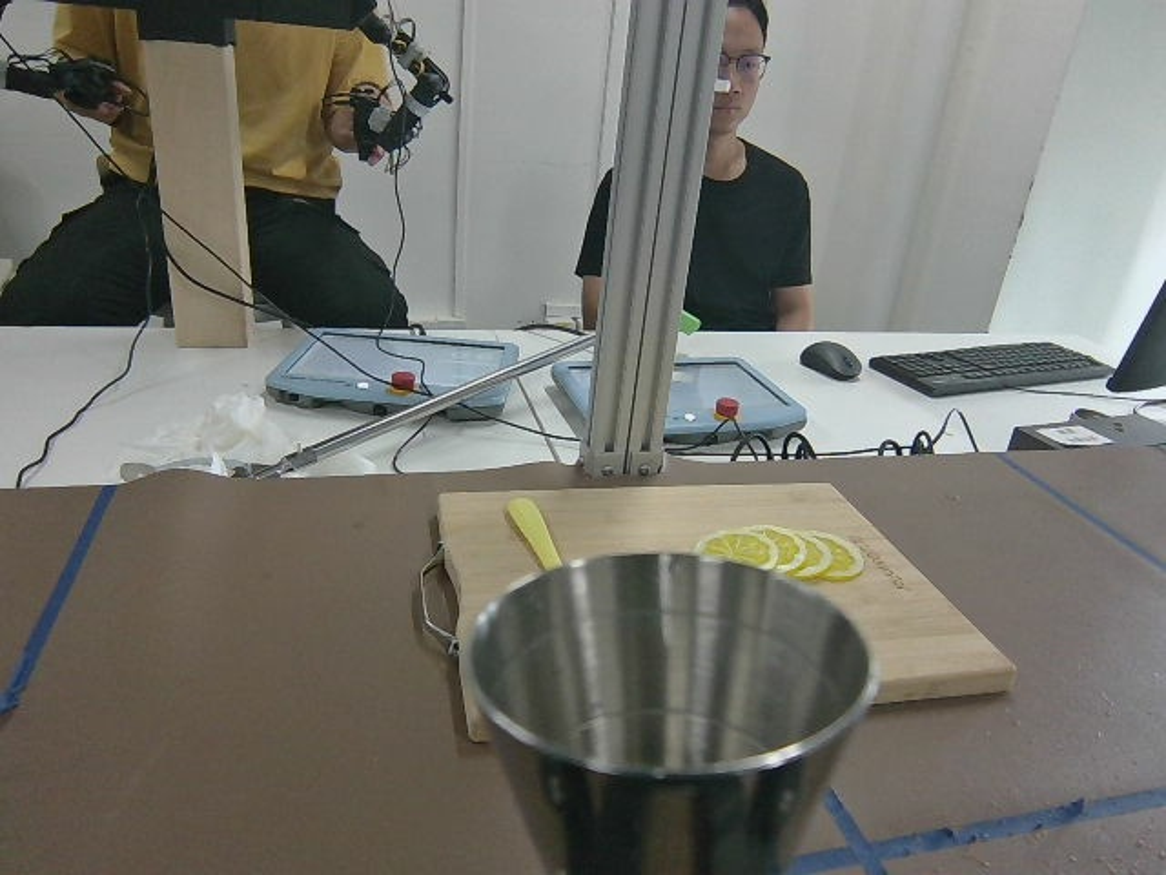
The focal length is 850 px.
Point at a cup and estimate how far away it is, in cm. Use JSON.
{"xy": [669, 697], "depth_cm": 15.3}
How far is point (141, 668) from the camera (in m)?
0.465
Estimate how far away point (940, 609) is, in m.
0.558
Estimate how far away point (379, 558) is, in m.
0.583
